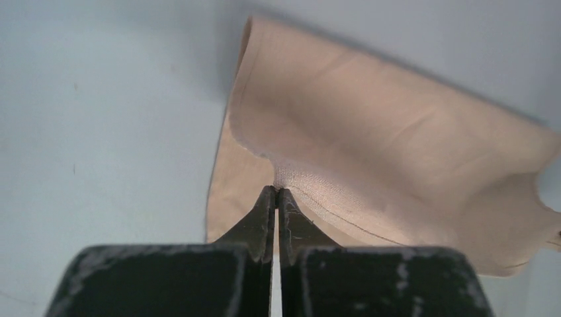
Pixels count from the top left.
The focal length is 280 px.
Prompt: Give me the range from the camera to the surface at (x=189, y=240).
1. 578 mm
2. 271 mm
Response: 2

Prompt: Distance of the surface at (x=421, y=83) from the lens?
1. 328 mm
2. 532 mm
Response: 1

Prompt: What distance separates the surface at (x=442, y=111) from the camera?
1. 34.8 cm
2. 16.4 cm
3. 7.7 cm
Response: 1

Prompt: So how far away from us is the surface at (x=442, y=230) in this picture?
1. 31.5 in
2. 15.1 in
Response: 2

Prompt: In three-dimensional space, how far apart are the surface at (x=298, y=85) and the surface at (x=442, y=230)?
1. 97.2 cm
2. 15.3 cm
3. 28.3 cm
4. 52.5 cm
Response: 3

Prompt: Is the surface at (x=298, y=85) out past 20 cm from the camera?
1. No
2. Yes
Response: 2

